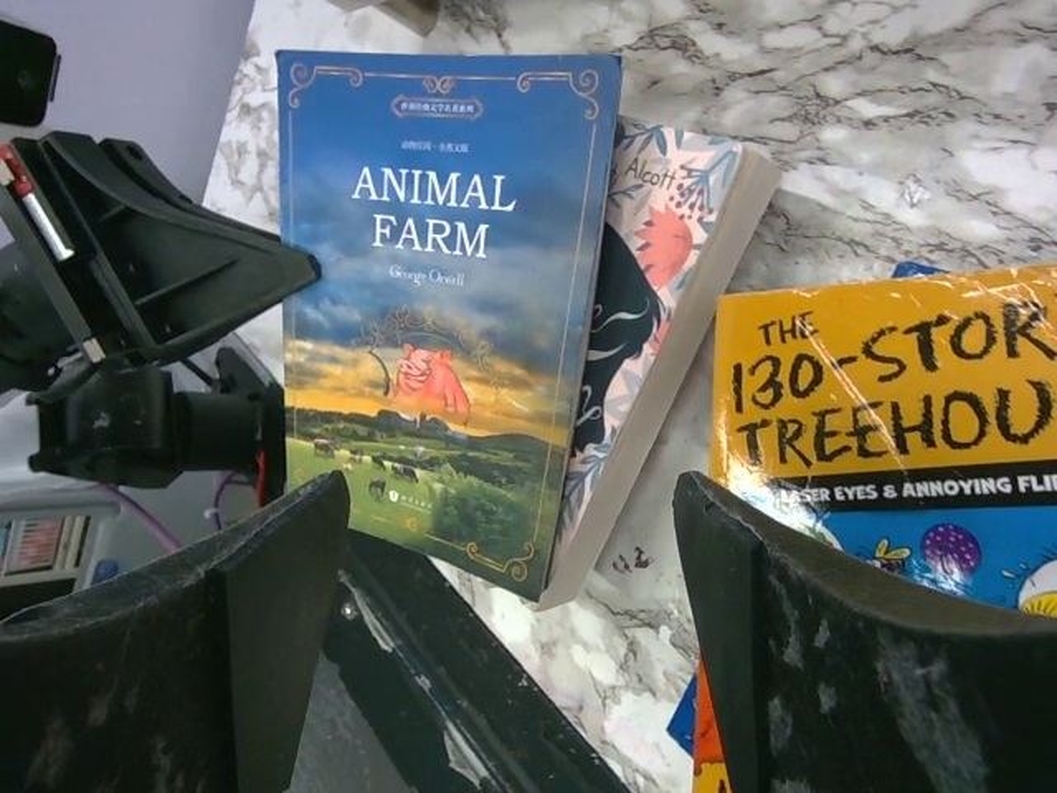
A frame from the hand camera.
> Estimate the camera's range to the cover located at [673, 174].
That's 9.3 inches.
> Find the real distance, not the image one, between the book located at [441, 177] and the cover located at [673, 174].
approx 3.6 inches
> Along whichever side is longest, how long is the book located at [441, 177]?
8.2 inches or so.
